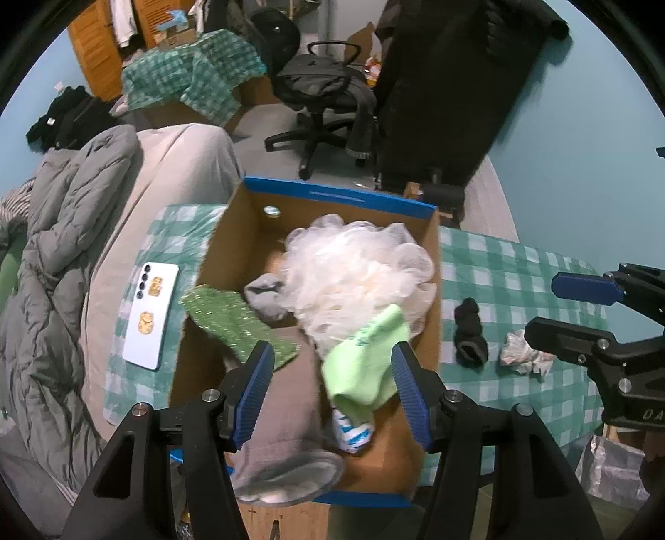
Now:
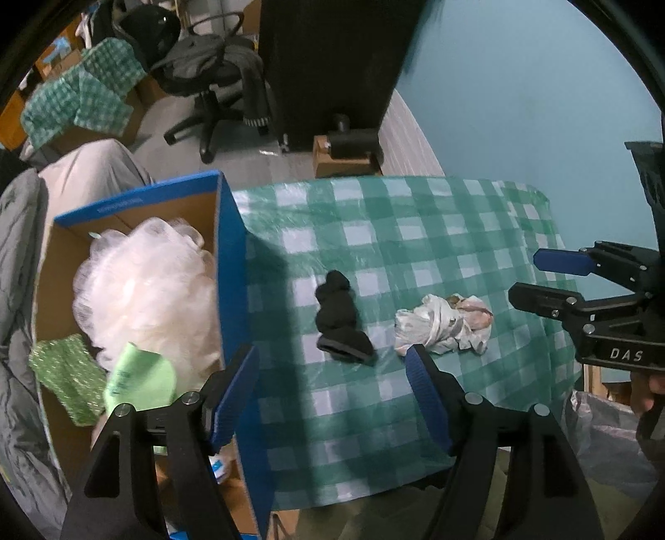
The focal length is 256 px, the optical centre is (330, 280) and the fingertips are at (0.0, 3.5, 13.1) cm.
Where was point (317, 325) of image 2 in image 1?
[456, 334]
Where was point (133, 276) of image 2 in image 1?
[378, 259]
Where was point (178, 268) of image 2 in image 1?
[417, 265]
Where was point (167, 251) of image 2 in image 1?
[411, 250]
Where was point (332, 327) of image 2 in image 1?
[470, 335]
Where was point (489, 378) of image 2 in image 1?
[544, 402]
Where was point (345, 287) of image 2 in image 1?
[476, 311]
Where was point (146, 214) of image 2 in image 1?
[361, 213]
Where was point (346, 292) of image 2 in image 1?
[476, 315]
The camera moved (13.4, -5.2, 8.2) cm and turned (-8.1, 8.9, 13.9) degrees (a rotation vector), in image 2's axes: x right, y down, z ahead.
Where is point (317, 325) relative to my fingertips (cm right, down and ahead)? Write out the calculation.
Same point in image 1: (456, 334)
Lens distortion: too large to triangulate
Estimated depth: about 23.3 cm
Right of the camera = (x - centre x) * depth / focal length = (317 - 330) * 23.3 / 256 = -1.2 cm
Down from the camera = (y - centre y) * depth / focal length = (325 - 280) * 23.3 / 256 = 4.1 cm
From the fingertips = (right, down, depth) - fingertips = (-1.2, 4.1, 23.3) - (0.0, 3.5, 13.1) = (-1.2, 0.6, 10.2) cm
Between the fingers? no
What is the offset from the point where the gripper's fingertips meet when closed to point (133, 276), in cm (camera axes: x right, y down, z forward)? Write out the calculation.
Same point in image 1: (378, 259)
Lens distortion: too large to triangulate
Estimated depth: about 13.7 cm
Right of the camera: about -13.6 cm
Down from the camera: about -0.3 cm
From the fingertips = (right, down, depth) - fingertips = (-13.6, -0.3, 13.7) - (0.0, 3.5, 13.1) = (-13.6, -3.8, 0.6) cm
Between the fingers? no
